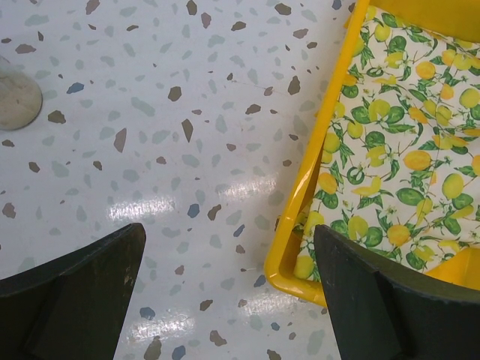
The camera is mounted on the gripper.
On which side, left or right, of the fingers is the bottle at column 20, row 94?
Confirmed: left.
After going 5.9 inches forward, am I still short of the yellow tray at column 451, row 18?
Yes
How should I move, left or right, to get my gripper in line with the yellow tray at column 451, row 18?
Confirmed: right.
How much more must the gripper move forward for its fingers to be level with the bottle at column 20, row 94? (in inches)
Something like 7.2 inches.
